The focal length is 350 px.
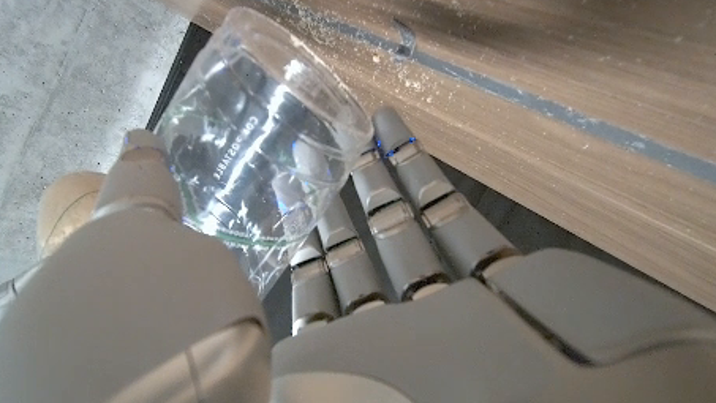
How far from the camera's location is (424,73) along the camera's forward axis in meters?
0.27

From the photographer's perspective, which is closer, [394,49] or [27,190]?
[394,49]

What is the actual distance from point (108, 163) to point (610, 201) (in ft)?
3.40

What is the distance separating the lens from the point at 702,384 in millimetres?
52

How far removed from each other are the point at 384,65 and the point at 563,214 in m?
0.22

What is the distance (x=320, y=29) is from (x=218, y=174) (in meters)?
0.25

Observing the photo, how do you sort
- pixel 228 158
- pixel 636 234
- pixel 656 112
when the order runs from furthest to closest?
pixel 636 234 → pixel 656 112 → pixel 228 158

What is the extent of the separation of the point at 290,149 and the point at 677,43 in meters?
0.12

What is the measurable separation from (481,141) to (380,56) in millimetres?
115

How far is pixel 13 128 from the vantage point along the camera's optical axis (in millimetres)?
679

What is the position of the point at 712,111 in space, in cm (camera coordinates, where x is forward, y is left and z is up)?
(14.7, -12.3, 2.9)

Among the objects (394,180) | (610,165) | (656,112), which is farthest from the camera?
(610,165)

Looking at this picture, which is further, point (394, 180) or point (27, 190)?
point (27, 190)

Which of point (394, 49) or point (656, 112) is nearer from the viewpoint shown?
point (656, 112)

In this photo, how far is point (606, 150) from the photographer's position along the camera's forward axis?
216 mm

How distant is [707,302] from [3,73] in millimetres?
1115

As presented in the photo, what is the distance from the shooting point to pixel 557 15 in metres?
0.14

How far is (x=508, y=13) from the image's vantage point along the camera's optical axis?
0.16 metres

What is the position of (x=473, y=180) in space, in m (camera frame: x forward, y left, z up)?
(0.480, -0.143, 0.023)

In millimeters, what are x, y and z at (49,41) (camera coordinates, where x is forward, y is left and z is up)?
(669, 655, 313)

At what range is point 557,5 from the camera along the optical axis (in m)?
0.14

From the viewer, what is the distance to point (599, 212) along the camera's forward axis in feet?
1.02

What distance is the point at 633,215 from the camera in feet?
0.90
